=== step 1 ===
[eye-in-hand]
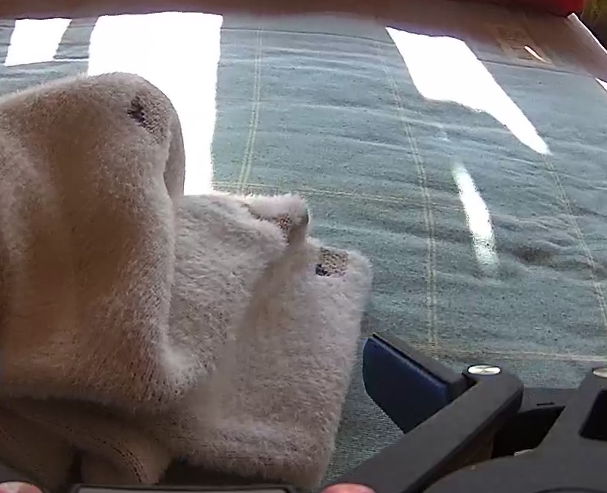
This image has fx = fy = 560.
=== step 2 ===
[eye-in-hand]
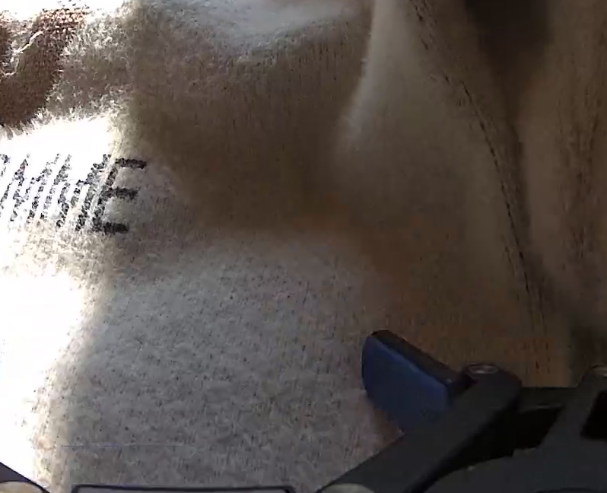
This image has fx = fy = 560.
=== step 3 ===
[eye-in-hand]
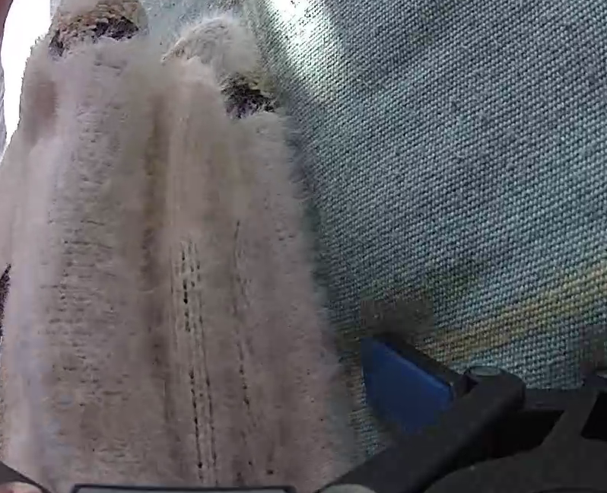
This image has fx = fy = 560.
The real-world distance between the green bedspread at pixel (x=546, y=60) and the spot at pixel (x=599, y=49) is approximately 14 mm.
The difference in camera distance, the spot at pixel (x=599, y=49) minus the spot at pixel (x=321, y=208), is -55 mm.
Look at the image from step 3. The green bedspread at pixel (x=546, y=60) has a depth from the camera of 118 mm.
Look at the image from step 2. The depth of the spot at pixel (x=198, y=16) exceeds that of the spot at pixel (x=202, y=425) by 58 mm.
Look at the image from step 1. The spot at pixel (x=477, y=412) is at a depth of 83 mm.
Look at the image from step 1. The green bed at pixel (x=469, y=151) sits 554 mm from the camera.
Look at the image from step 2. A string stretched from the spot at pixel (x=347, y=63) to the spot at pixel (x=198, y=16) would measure 67 mm.
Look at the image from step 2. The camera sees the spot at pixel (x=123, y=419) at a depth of 152 mm.
